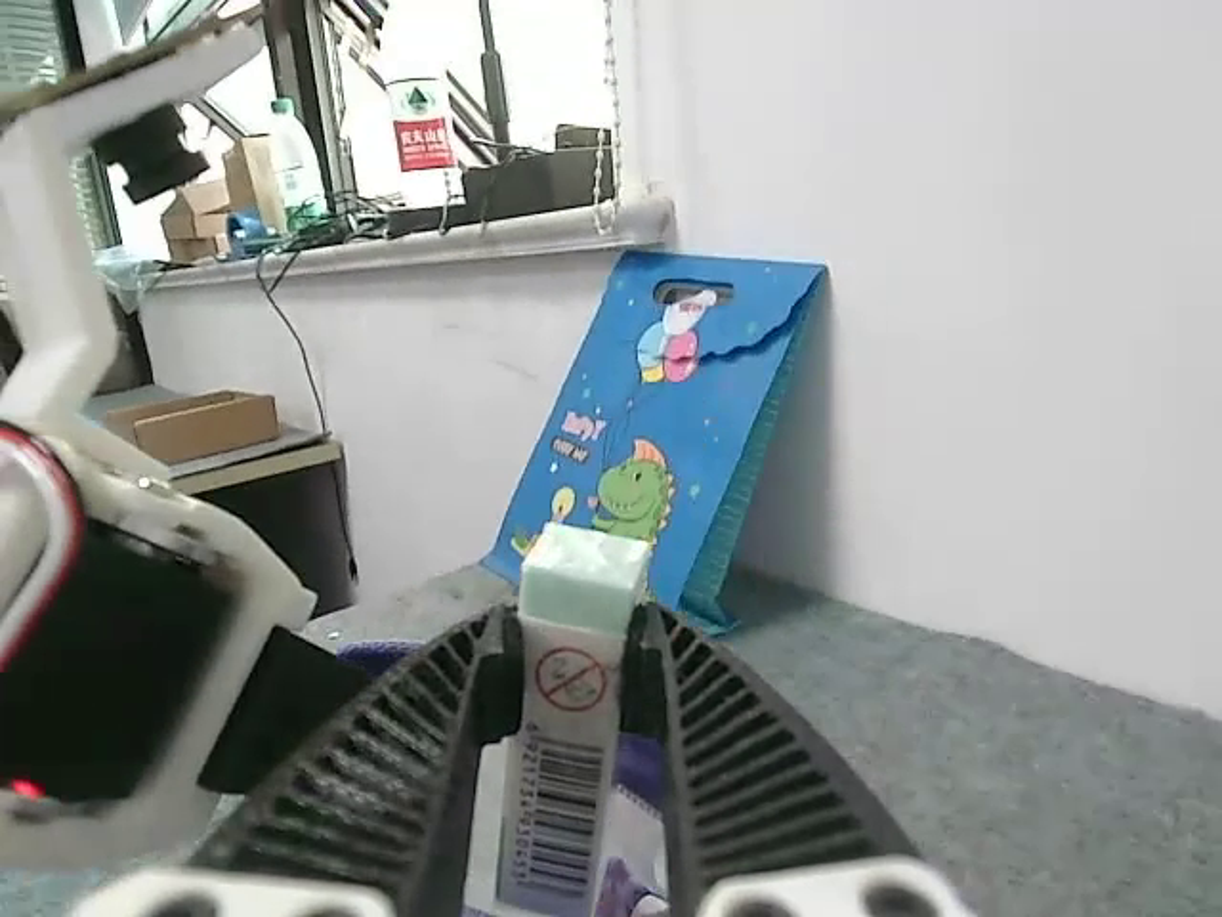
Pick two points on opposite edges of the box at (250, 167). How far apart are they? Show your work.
Actual size ≈ 11.7 cm
Edges: (245, 137), (258, 214)
Apparent size = √((258 - 245)² + (214 - 137)²) = 78 px
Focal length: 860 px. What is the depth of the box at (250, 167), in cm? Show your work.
Distance = focal length × actual size / apparent size = 860 × 11.7 / 78 = 129.0 cm
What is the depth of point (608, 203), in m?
0.615
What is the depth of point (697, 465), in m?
0.530
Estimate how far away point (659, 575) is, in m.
0.519
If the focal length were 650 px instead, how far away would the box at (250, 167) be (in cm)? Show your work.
Distance = focal length × actual size / apparent size = 650 × 11.7 / 78 = 97.5 cm
